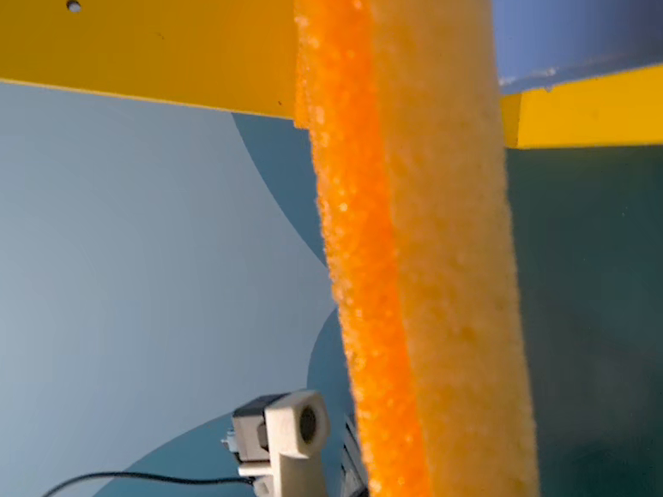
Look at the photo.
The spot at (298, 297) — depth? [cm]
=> Somewhere near 71.9 centimetres.
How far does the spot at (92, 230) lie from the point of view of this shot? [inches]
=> 25.3 inches, roughly.
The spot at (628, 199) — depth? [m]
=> It's roughly 0.298 metres from the lens.
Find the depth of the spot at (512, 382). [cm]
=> It's 7.6 centimetres away.
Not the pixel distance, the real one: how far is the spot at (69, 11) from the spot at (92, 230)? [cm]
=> It's about 36.4 centimetres.
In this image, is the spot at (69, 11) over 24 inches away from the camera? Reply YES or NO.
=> NO
